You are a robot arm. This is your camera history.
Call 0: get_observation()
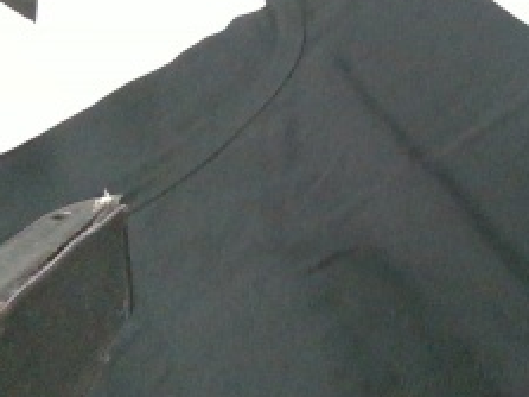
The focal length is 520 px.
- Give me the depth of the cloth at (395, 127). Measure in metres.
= 0.257
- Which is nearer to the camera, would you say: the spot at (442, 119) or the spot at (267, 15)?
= spot at (442, 119)
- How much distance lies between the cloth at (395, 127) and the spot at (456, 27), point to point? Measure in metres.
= 0.079
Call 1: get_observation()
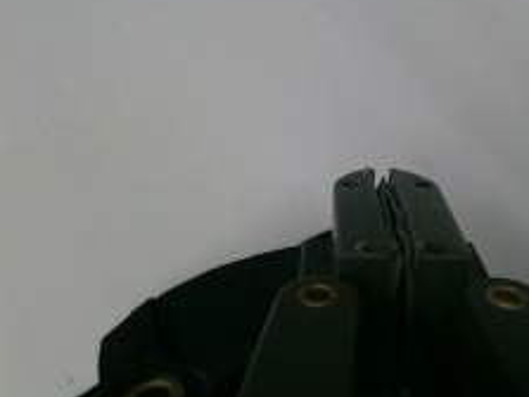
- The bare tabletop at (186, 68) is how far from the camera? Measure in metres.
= 0.189
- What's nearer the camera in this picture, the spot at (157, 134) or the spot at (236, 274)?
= spot at (236, 274)
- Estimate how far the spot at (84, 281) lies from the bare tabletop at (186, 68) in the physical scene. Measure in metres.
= 0.080
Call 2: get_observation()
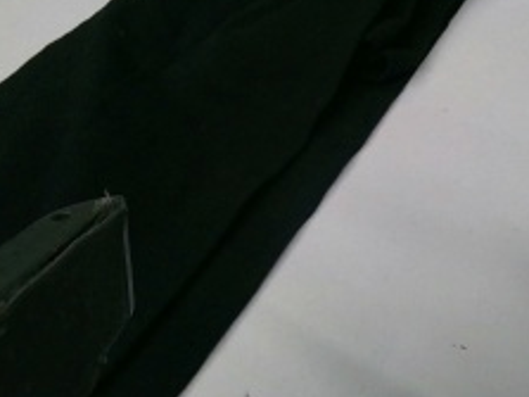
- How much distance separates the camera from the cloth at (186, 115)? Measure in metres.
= 0.249
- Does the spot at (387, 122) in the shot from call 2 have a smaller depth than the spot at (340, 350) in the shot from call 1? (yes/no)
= no
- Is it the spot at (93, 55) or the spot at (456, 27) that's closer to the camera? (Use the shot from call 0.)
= spot at (456, 27)
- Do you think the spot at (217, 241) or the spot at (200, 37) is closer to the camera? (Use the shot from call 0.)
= spot at (217, 241)
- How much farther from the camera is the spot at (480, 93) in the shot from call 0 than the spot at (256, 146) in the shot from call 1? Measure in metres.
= 0.083
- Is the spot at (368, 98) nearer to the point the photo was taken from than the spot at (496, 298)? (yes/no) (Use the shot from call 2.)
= no
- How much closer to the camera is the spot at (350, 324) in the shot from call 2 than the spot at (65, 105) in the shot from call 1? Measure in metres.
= 0.031
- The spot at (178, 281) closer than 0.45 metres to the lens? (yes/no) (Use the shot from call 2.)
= yes
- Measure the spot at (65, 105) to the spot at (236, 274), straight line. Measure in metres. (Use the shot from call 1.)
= 0.099
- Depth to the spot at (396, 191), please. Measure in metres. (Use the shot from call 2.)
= 0.190
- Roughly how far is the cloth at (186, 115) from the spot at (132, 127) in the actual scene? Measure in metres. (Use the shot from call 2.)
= 0.027
